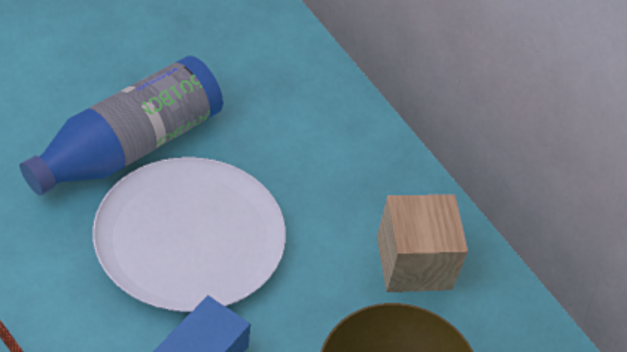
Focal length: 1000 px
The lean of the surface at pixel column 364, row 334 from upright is 28°.
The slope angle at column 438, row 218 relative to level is 0°.
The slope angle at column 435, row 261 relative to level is 90°.
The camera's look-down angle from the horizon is 51°.
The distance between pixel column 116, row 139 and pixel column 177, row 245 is 3.9 in.
